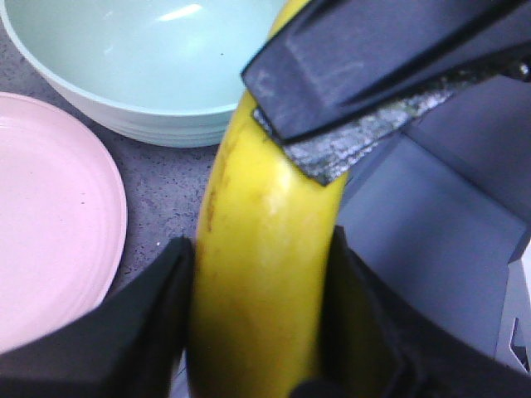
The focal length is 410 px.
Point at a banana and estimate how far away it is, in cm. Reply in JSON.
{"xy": [268, 217], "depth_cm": 10.1}
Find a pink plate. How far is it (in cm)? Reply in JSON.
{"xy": [63, 213], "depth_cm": 26.6}
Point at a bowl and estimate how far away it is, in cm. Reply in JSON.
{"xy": [150, 68], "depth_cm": 31.9}
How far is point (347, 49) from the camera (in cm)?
8.9
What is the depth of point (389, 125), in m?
0.094
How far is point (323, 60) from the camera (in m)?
0.091
